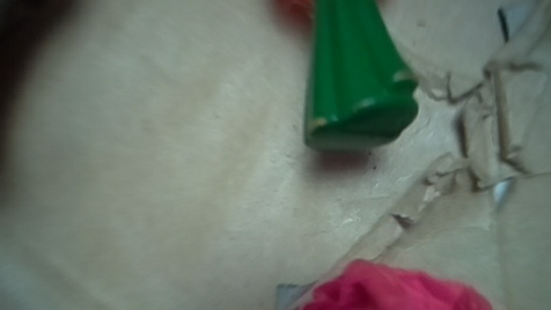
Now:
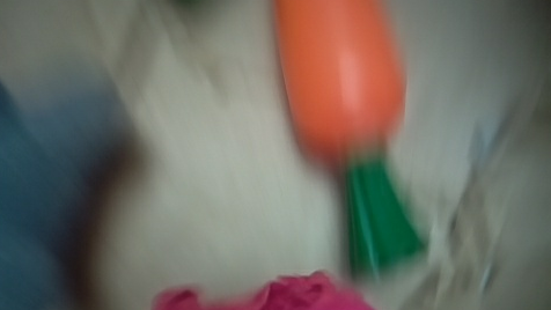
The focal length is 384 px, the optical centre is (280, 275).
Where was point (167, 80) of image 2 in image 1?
out of view
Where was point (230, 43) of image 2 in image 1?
out of view
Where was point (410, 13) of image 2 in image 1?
out of view
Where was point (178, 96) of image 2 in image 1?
out of view
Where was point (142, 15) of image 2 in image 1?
out of view
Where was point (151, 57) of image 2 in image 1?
out of view
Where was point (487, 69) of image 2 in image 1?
out of view
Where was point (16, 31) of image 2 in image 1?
out of view
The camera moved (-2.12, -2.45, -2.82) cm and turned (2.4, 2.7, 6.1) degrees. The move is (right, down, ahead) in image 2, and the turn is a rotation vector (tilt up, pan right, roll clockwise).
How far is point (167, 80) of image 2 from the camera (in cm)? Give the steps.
In image 1: out of view, so can't triangulate
Estimated depth: about 10.8 cm
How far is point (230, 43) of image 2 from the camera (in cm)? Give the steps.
In image 1: out of view, so can't triangulate
Estimated depth: about 10.7 cm
